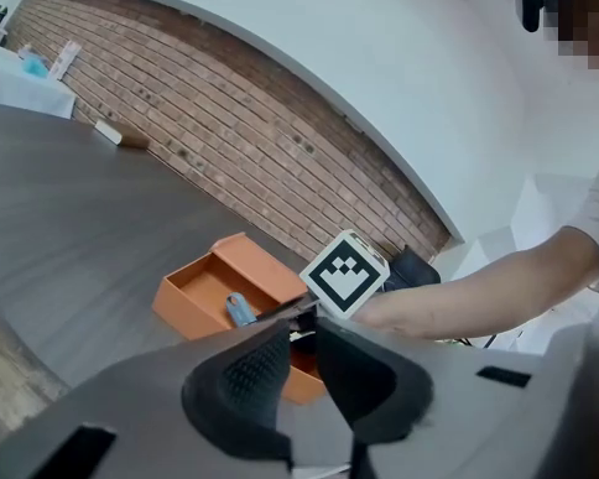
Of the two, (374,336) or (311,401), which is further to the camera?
(311,401)

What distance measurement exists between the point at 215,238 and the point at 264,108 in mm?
619

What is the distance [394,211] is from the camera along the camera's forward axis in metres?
0.94

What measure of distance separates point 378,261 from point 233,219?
651 millimetres

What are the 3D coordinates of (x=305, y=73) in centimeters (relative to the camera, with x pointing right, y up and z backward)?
(2.5, 67.5, -60.1)

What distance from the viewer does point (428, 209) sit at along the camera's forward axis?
0.98 meters

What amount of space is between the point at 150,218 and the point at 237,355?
1.313 ft

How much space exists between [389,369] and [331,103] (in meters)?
0.93

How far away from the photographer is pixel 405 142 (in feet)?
2.34

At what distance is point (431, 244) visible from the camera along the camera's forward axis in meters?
1.06

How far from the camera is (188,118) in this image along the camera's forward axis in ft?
2.16

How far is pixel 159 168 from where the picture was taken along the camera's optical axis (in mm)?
592

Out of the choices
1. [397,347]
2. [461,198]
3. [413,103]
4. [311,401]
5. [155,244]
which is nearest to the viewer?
[397,347]

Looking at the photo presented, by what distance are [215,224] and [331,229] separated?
1.803 ft

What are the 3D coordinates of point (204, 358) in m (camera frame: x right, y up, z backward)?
(-0.037, -0.047, -0.063)

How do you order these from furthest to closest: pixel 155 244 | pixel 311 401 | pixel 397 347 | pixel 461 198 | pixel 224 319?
pixel 461 198
pixel 155 244
pixel 224 319
pixel 311 401
pixel 397 347

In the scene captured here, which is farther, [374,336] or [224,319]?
[224,319]

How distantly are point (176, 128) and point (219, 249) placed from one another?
2.464ft

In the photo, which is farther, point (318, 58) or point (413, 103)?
point (413, 103)

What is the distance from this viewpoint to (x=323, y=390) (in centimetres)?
19.9

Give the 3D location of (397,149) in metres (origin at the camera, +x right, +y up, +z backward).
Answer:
(0.436, 0.395, -0.716)

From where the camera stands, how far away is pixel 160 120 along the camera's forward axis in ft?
2.07

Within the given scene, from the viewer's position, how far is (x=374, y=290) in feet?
0.55
